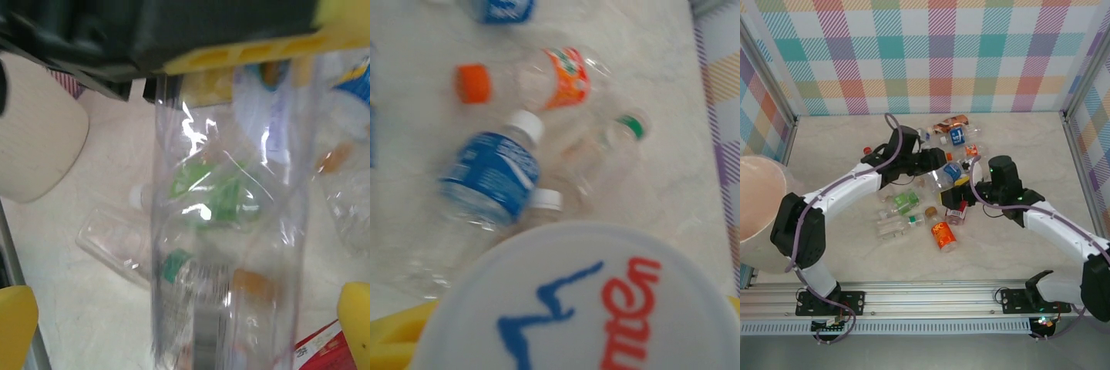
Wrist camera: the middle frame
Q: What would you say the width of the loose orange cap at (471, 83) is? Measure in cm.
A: around 2.7 centimetres
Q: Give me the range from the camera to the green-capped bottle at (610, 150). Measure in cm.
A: around 36.7 centimetres
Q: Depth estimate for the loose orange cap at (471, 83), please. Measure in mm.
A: around 227 millimetres
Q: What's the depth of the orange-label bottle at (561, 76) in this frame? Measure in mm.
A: around 263 millimetres
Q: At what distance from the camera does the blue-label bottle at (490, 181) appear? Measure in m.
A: around 0.201 metres
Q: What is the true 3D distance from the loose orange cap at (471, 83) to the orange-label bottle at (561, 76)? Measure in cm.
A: around 7.6 centimetres
